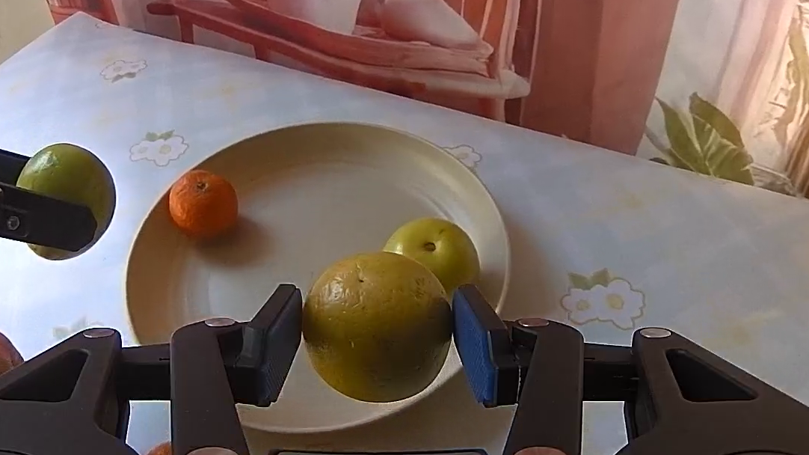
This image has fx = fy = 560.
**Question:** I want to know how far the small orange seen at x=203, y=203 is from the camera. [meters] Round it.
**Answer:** 0.29 meters.

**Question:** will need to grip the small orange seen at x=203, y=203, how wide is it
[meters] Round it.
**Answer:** 0.04 meters.

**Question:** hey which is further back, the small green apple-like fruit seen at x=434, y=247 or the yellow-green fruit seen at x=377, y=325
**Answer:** The small green apple-like fruit.

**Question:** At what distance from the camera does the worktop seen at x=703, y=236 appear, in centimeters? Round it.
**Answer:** 29 centimeters.

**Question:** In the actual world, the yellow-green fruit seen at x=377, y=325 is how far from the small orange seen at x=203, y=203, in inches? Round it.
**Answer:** 8 inches.

